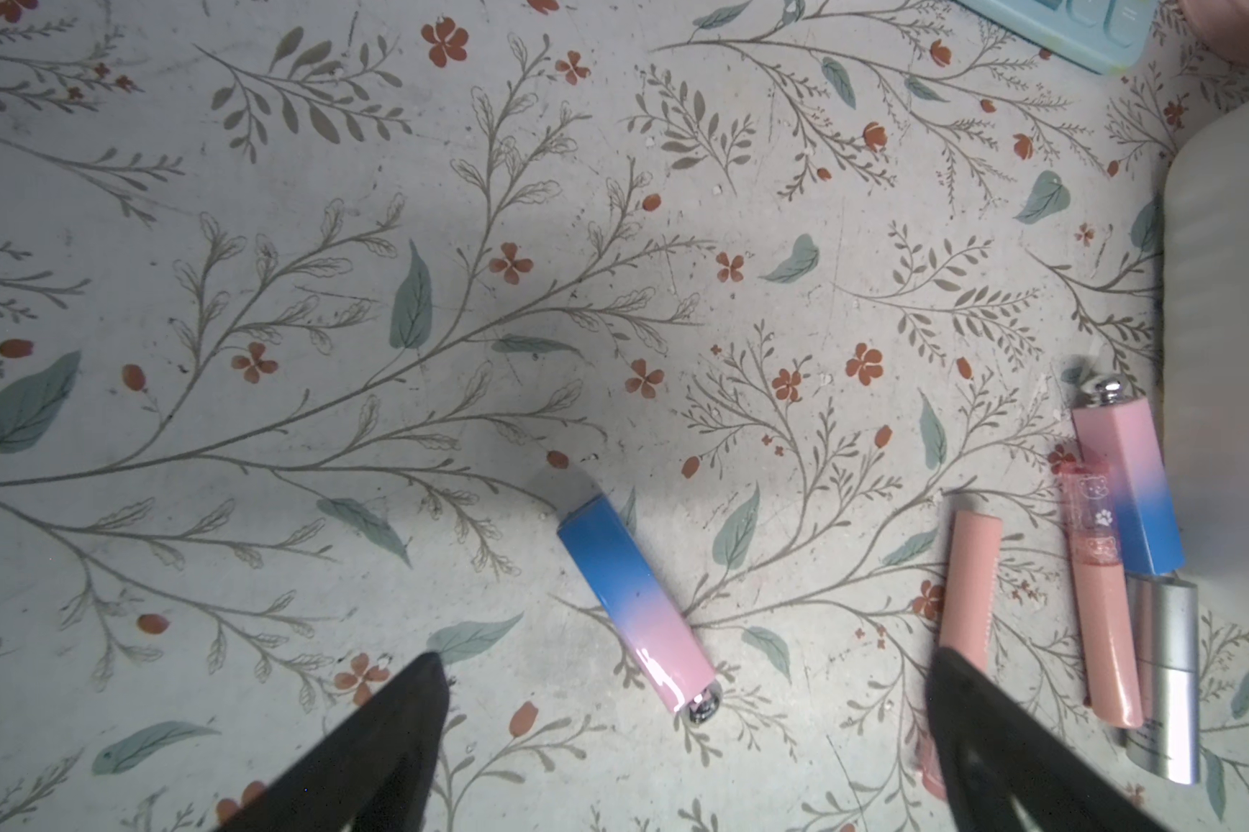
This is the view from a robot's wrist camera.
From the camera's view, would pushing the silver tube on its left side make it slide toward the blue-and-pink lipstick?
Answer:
no
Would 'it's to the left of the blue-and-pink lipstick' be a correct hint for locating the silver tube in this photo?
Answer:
no
